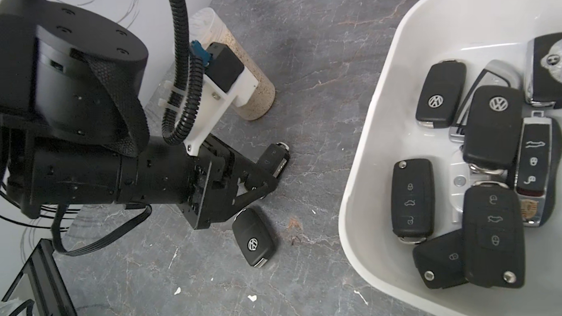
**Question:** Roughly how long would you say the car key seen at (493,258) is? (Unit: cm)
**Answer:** 6.8 cm.

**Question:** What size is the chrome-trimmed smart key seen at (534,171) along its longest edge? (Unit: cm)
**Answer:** 8.0 cm.

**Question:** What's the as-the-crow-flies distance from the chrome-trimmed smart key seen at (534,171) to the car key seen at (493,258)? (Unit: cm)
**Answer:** 6.8 cm.

